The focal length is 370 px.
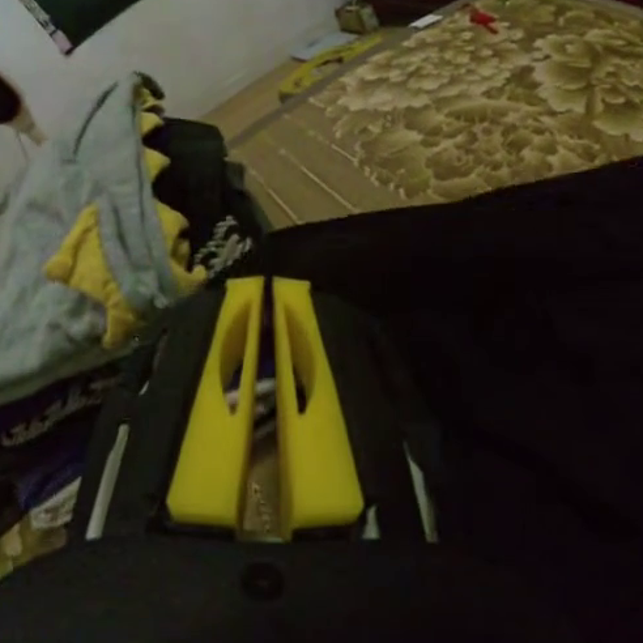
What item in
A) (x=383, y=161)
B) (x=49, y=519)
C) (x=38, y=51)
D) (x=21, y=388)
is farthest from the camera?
(x=38, y=51)

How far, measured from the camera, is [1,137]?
1.585 m

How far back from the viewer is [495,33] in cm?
57.8

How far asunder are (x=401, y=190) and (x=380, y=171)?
0.179ft

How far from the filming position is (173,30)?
1761mm

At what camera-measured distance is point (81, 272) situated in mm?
175

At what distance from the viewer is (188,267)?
0.234 m

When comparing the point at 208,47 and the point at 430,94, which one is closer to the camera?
the point at 430,94

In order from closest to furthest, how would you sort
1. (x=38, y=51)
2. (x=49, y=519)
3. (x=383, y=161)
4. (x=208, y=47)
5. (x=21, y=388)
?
(x=21, y=388) < (x=49, y=519) < (x=383, y=161) < (x=38, y=51) < (x=208, y=47)

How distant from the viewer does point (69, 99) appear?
1716mm

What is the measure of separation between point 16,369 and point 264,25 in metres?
2.733

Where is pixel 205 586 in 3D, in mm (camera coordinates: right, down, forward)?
(-16, 40, 46)

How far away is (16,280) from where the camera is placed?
0.723ft

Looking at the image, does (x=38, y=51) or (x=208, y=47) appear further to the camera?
(x=208, y=47)

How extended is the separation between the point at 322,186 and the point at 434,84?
0.295 meters

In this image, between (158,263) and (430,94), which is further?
(430,94)

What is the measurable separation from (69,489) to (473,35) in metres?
0.995

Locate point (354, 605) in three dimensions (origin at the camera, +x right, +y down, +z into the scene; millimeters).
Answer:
(7, 43, 47)

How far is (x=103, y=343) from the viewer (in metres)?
0.187

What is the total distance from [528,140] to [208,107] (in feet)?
8.069

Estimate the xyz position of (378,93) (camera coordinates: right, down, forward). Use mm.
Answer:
(116, -412, 598)

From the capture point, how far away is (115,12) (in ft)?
4.942

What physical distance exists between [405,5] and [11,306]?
8.276 ft
